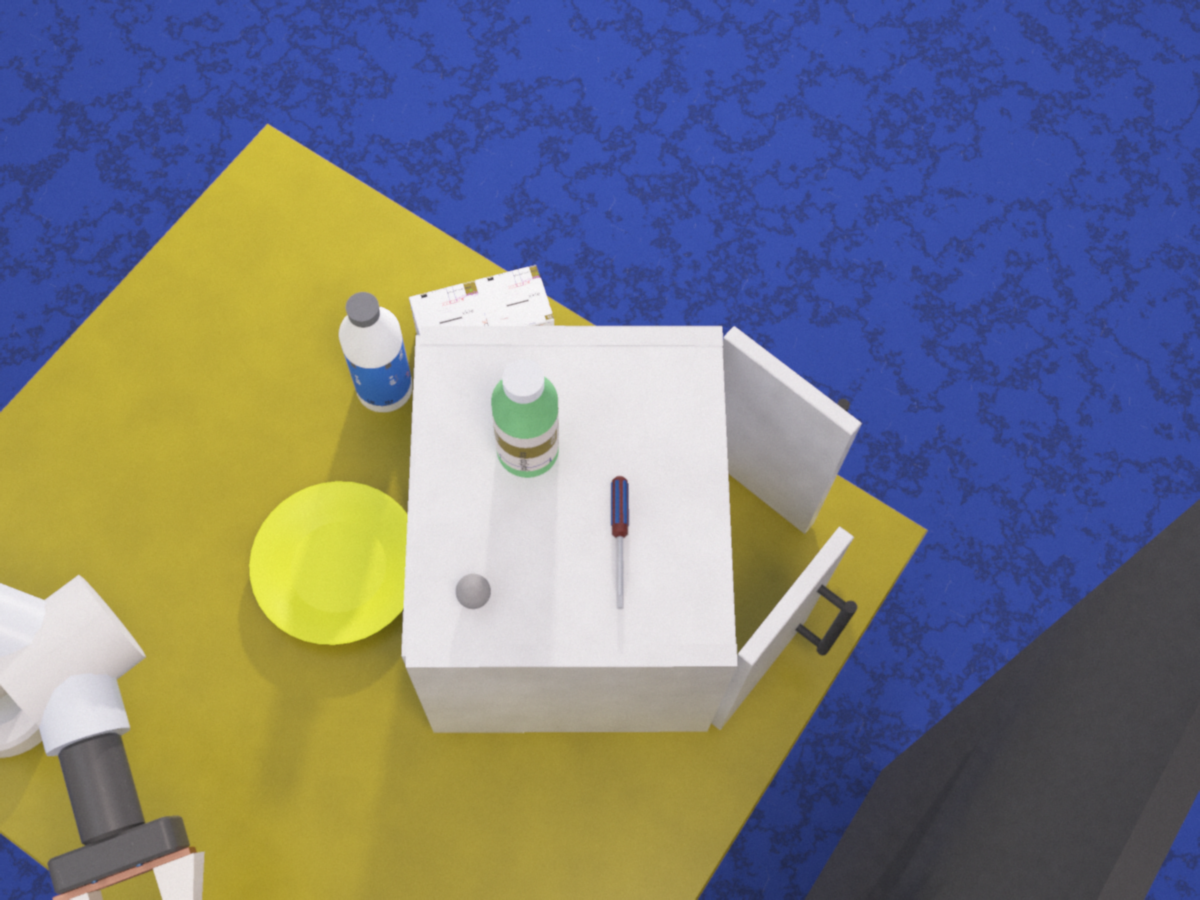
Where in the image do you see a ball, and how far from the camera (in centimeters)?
(473, 591), 109.2 centimeters

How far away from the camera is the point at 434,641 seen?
1.10 meters

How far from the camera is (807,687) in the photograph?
1353 millimetres

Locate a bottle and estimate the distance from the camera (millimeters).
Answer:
[375,354], 1337 millimeters

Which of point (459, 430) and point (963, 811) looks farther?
point (963, 811)

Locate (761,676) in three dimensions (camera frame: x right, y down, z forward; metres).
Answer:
(0.150, 0.211, 1.338)

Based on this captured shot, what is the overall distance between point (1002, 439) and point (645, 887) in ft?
4.55

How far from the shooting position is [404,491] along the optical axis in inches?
55.87

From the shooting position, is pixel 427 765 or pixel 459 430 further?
pixel 427 765

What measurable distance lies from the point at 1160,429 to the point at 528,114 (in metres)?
1.26

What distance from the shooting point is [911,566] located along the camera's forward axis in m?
2.35

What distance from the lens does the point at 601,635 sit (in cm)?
110.9

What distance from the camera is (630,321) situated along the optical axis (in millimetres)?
2511

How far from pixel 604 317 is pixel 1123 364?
0.91m

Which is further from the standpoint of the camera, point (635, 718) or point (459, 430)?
point (635, 718)

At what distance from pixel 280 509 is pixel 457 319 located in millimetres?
252

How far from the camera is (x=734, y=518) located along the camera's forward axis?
1416mm

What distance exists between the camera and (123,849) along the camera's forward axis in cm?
103.1

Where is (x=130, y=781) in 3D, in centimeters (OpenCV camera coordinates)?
(-34.6, 24.4, 105.8)
